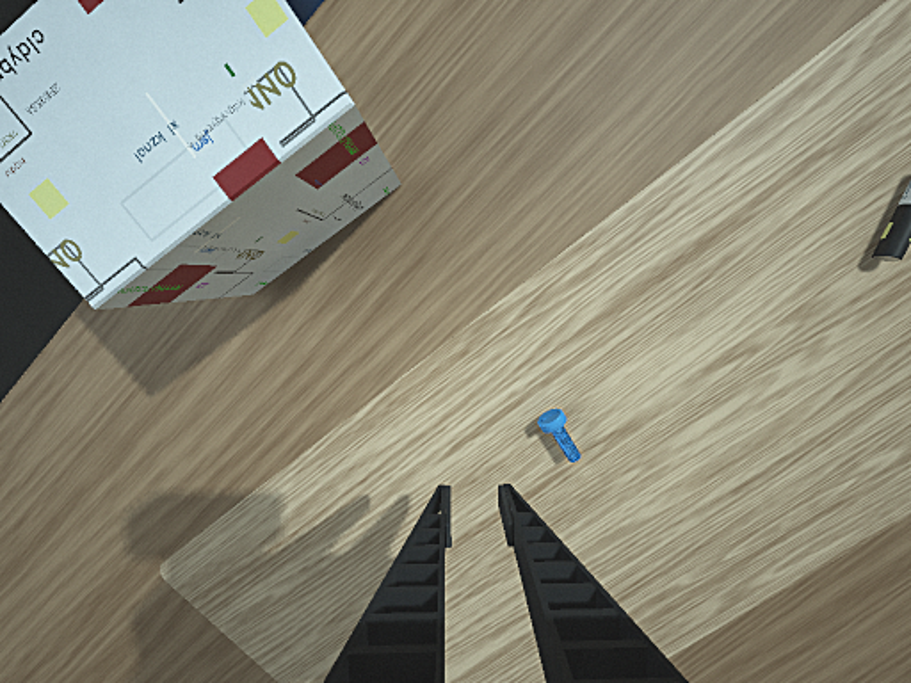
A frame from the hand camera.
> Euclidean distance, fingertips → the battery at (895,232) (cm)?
Around 24.6 cm.
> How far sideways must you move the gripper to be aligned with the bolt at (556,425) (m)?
Right: 0.048 m.
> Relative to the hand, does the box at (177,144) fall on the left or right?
Left.
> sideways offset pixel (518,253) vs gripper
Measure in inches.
Right: 1.1 in.
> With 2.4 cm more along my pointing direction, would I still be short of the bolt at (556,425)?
Yep.
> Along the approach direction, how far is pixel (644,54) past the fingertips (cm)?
Around 6.4 cm.
